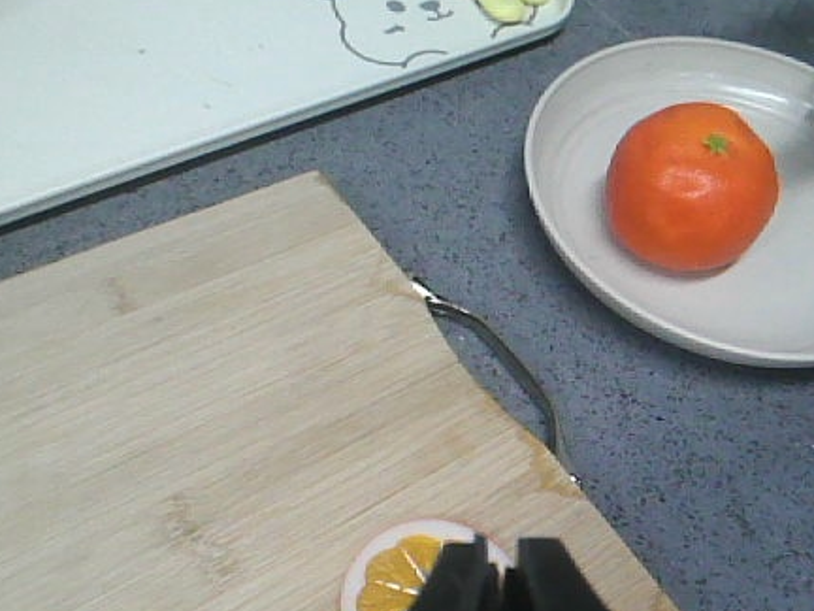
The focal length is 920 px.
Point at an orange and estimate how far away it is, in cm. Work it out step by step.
Pixel: (694, 183)
Edges: (627, 249), (750, 126)
Size in the image = √((750 − 627)² + (249 − 126)²) = 174 px
Actual size ≈ 7.1 cm
Distance = focal length × actual size ÷ size in the image = 920 × 7.1 ÷ 174 = 37.5 cm
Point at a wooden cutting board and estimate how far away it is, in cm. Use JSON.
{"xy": [162, 429], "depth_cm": 31.4}
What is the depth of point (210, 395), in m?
0.324
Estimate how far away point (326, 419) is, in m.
0.325
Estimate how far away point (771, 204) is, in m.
0.388
